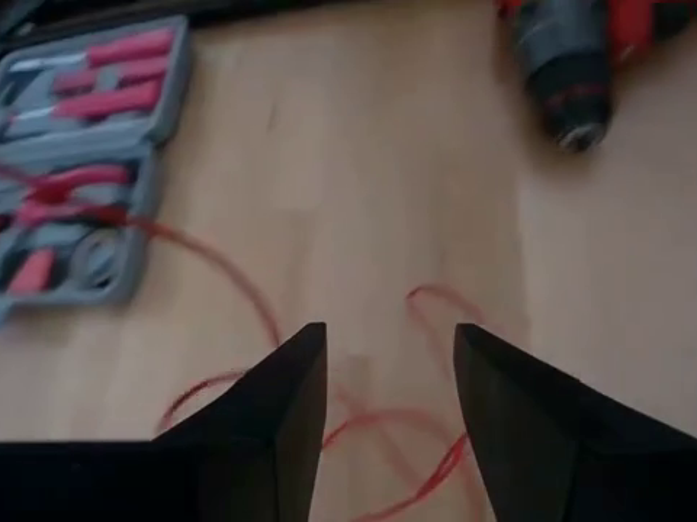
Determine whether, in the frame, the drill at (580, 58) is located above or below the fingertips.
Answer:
above
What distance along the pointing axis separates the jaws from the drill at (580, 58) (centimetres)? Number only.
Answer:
18
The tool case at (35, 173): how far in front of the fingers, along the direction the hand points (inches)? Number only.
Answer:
11
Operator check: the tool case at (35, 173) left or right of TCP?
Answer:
left
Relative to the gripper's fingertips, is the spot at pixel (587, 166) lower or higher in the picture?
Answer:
higher
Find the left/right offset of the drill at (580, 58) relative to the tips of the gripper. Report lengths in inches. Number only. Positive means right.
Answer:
+5
